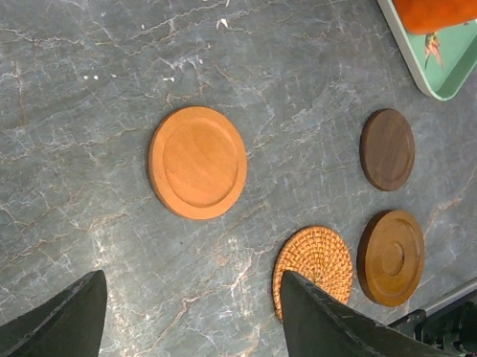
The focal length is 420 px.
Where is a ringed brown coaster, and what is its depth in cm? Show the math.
Position in the image: (198, 156)
Edge pixels: (197, 106), (197, 218)
Size in the image = 218 − 106 = 112 px
True size ≈ 8.8 cm
Depth = focal length × true size / size in the image = 420 × 8.8 / 112 = 33.0 cm
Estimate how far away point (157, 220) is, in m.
0.322
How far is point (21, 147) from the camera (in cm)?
26.9
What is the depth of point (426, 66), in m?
0.486
